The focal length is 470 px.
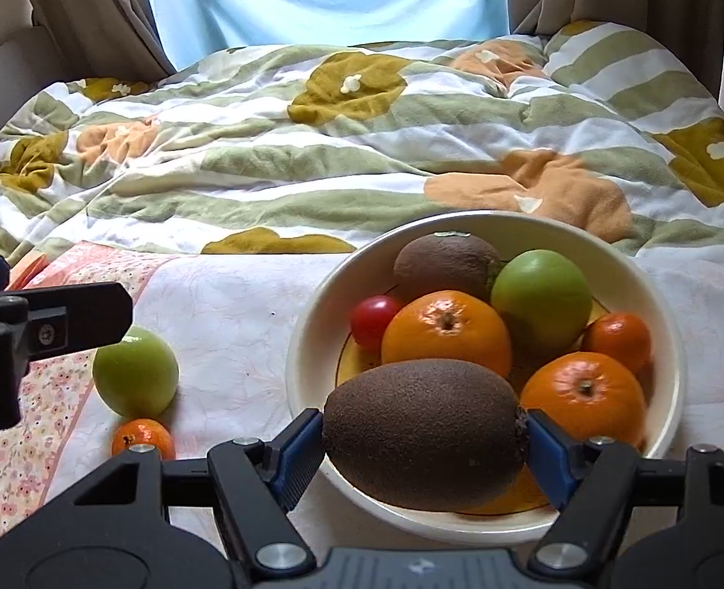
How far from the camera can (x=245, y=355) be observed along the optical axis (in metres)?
0.290

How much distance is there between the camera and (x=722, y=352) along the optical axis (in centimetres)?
22.1

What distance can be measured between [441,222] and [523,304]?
0.299 feet

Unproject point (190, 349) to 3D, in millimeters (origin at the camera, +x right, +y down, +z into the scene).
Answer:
(-115, 36, 303)

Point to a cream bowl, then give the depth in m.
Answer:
(662, 309), 0.212 m

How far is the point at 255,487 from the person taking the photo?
0.255ft

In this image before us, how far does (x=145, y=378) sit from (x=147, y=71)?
1.500 m

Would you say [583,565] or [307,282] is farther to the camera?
[307,282]

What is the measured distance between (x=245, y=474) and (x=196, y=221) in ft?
2.410

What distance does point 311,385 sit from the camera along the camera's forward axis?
23.6 cm

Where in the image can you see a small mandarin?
[143, 437]

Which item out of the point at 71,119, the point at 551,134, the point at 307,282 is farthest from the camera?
the point at 71,119

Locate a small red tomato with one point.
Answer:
(373, 318)

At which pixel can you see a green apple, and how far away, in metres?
(544, 296), 0.216 metres

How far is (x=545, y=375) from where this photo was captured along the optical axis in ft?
0.627

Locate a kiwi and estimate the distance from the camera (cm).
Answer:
(445, 264), 25.1 cm

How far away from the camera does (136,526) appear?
0.199 ft

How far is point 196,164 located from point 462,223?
676 millimetres

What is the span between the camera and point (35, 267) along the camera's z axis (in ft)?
1.349

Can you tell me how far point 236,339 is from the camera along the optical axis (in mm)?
300

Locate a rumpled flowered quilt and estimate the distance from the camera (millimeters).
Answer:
(349, 142), 777 millimeters

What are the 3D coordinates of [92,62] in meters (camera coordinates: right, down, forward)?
(-0.954, -0.793, 1.315)

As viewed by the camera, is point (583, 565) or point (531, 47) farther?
point (531, 47)
